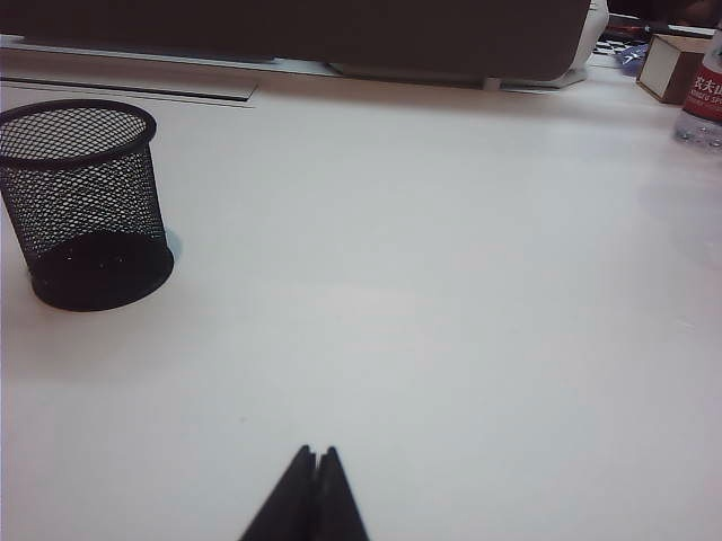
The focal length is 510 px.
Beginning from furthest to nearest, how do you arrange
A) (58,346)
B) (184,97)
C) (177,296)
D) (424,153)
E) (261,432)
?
1. (184,97)
2. (424,153)
3. (177,296)
4. (58,346)
5. (261,432)

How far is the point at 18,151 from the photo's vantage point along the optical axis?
29.0 cm

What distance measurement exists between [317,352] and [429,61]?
0.543 meters

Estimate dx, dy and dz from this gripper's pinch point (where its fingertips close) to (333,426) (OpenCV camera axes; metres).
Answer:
(-0.008, 0.041, 0.157)

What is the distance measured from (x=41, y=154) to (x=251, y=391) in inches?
7.42

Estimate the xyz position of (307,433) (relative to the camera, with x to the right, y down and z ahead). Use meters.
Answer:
(-0.029, 0.080, 0.249)

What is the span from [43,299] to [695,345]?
0.400 metres

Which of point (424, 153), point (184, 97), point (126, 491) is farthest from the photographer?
point (184, 97)

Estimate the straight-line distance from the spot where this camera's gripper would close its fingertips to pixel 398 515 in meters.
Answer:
0.143

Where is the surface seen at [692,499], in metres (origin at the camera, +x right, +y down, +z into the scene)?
(0.149, 0.106, 0.235)

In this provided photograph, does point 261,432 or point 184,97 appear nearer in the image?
point 261,432

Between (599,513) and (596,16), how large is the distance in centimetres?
67.4

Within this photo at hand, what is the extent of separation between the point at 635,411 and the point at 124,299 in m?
0.299

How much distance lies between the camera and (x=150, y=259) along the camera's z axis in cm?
32.6

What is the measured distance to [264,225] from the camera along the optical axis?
397 millimetres

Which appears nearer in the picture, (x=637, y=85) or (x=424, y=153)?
(x=424, y=153)

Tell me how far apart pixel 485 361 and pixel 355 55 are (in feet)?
1.783

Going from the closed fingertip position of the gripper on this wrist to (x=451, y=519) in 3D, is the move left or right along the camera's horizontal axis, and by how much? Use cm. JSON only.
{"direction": "right", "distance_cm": 4.5}

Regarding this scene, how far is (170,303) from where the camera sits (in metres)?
0.317

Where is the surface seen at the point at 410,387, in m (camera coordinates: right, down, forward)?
(0.023, 0.064, 0.277)

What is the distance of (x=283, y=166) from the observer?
19.08 inches

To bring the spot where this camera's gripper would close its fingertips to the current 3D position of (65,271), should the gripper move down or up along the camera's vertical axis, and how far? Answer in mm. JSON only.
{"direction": "up", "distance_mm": 36}

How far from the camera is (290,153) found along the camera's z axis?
0.510m

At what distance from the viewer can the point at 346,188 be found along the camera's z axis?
45.8 centimetres

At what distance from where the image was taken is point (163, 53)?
0.742 metres

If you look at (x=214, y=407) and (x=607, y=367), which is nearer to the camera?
(x=214, y=407)

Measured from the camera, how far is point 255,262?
0.359 m
